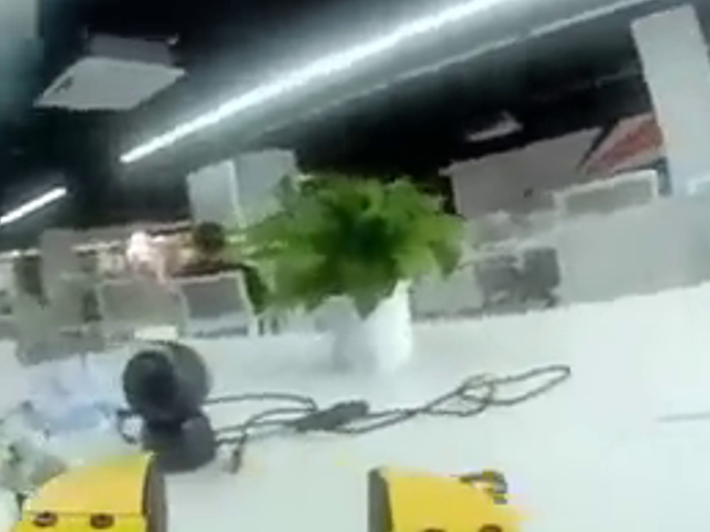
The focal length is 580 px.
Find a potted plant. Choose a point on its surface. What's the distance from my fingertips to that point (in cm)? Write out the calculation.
Where the fingertips would meet: pixel (338, 426), depth ≈ 12.8 cm
Potted plant: pixel (346, 245), depth ≈ 88.3 cm
Forward = object depth - fingertip depth = 88.3 - 12.8 = 75.5 cm
Right of the fingertips ≈ 7.5 cm
Down from the fingertips ≈ 3.1 cm
Straight-line distance = √(forward² + right² + down²) = √(75.5² + 7.5² + 3.1²) = 75.9 cm
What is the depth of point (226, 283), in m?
3.506
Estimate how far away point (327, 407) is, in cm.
71.8
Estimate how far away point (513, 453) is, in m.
0.433
